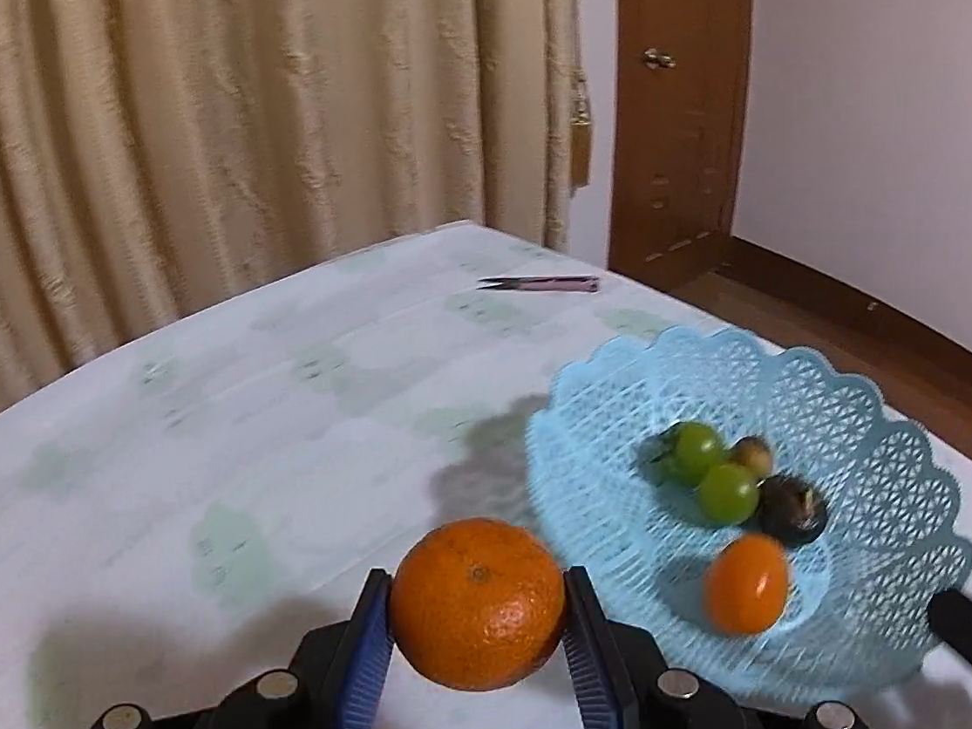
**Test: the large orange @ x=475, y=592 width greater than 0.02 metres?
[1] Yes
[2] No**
1

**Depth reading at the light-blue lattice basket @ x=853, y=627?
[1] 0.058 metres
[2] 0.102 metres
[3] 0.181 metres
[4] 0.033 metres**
3

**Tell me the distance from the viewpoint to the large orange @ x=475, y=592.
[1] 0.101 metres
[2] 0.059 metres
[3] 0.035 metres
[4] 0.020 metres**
1

